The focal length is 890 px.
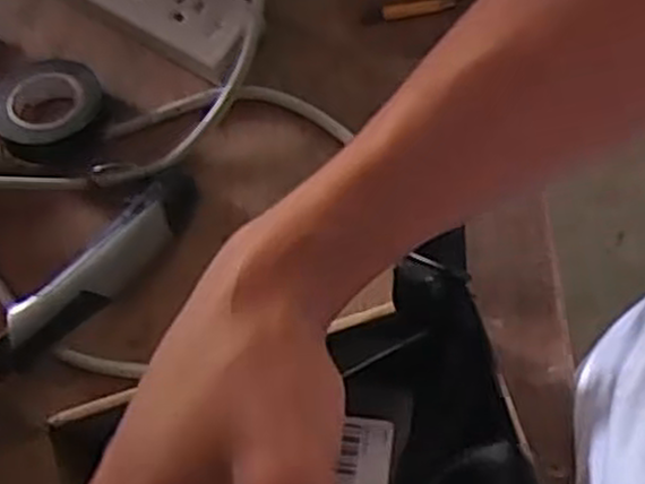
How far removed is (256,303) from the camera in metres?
0.277

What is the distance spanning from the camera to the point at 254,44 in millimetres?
529

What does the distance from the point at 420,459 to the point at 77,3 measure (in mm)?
359

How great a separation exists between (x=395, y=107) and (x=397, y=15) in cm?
27.0

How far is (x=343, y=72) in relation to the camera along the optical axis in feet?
1.786

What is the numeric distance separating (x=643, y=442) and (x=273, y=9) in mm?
347

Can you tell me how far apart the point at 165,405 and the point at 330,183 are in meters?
0.087

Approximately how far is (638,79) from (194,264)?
0.289 meters

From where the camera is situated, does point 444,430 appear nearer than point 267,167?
Yes

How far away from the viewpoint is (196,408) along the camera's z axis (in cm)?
26.2

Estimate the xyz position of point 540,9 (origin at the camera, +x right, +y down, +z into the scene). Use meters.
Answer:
(0.076, -0.081, 0.304)

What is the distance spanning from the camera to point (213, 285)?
0.290 metres

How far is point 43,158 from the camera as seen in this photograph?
20.52 inches

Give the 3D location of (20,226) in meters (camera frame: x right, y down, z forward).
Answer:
(-0.174, -0.009, 0.528)

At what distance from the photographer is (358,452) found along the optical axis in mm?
413

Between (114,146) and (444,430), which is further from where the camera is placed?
(114,146)

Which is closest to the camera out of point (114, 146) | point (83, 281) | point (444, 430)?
point (444, 430)

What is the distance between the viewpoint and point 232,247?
11.75 inches

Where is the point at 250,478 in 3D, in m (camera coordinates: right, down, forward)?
(-0.020, 0.067, 0.251)

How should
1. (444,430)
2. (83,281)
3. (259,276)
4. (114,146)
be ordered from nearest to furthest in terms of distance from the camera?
(259,276) < (444,430) < (83,281) < (114,146)

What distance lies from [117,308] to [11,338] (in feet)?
0.184

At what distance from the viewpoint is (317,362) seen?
271 millimetres

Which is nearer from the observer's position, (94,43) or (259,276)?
(259,276)
